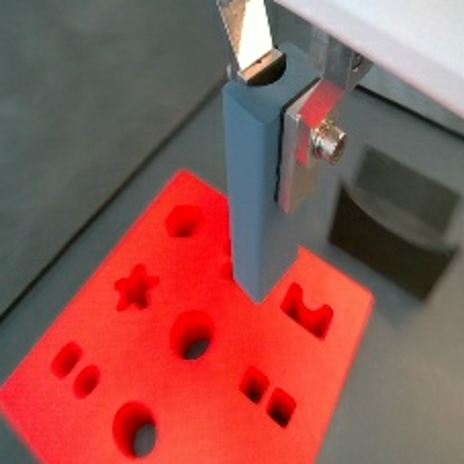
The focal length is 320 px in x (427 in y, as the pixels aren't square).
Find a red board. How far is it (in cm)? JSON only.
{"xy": [248, 413], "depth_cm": 24.4}
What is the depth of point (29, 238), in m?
0.344
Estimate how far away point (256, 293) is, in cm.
18.8
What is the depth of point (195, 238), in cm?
31.8
